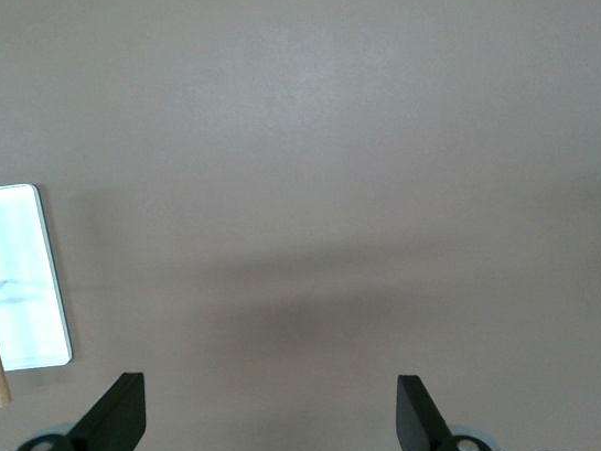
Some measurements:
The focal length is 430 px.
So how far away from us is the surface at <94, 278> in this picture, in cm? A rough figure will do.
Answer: 55 cm
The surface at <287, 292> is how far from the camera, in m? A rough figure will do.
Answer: 0.54 m
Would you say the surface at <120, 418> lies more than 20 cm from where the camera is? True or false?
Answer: False
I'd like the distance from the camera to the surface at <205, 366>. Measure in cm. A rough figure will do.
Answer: 56 cm
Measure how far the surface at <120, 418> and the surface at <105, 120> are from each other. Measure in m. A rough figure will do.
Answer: 0.46 m
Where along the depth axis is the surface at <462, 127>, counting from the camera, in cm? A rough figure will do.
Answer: 50 cm
